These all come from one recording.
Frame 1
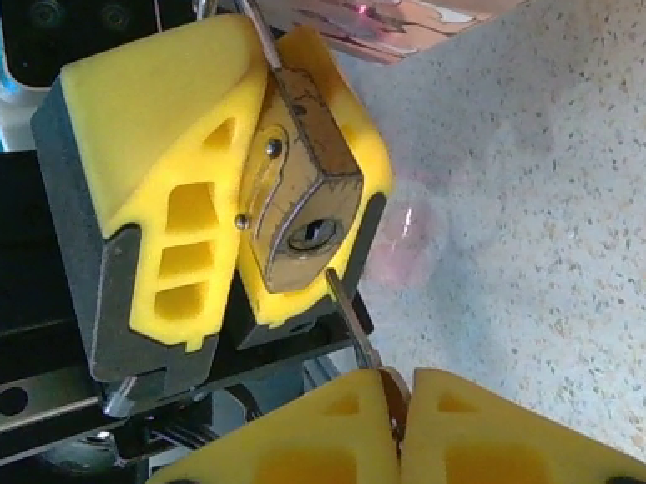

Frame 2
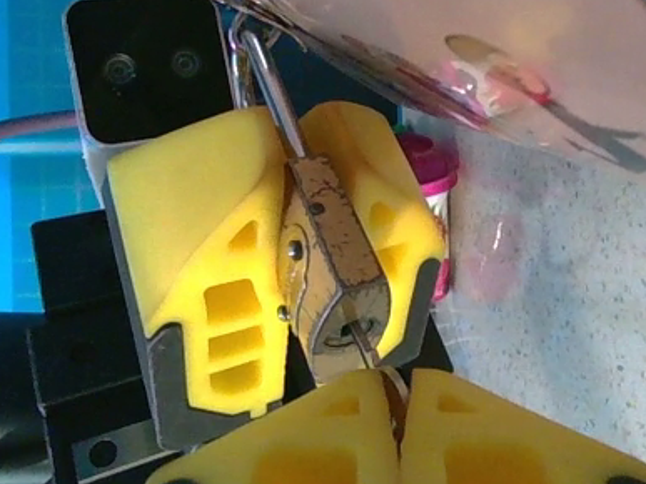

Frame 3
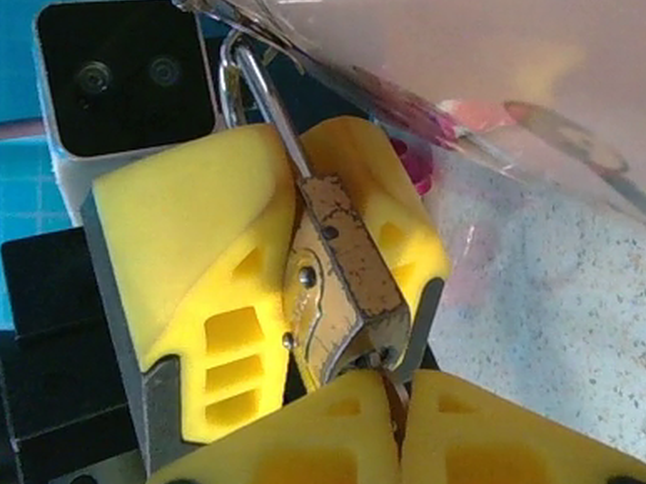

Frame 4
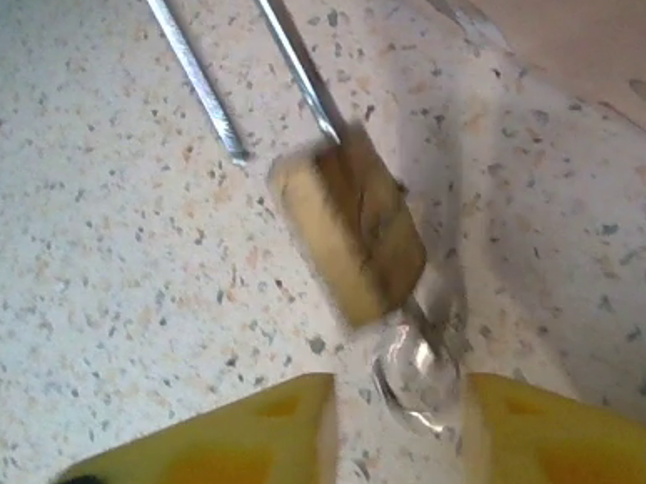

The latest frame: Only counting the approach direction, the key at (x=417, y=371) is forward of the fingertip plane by 1.8 centimeters.
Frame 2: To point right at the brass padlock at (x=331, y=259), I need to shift 1.0 centimeters left and 1.8 centimeters up.
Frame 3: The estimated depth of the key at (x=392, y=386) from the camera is 8.4 centimeters.
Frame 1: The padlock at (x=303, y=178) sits 3.7 centimeters from the gripper's fingertips.
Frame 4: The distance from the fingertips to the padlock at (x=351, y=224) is 2.7 centimeters.
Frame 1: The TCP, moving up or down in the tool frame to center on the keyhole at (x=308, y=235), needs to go 1.3 centimeters up.
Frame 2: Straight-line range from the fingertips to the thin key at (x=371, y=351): 1.8 centimeters.
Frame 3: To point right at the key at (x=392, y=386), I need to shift 0.1 centimeters left and 0.9 centimeters up.
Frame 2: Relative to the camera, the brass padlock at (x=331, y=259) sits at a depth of 9.5 centimeters.
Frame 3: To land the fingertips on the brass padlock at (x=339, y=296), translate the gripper 0.8 centimeters left, 1.6 centimeters up and 0.4 centimeters forward.
